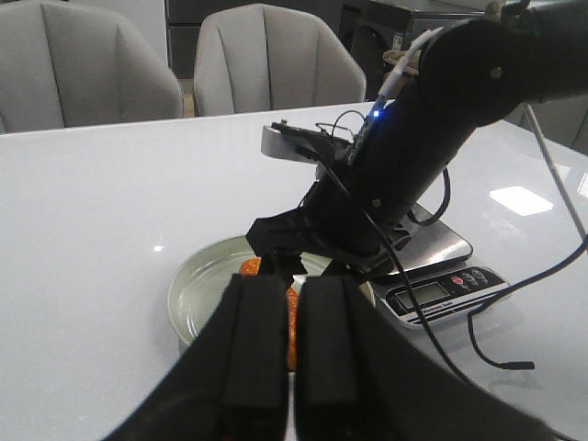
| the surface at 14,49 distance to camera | 95.7 centimeters. |
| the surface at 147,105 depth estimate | 105.1 centimeters. |
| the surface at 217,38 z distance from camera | 114.4 centimeters. |
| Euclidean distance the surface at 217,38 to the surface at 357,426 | 117.5 centimeters. |
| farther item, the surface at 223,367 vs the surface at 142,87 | The surface at 142,87. |
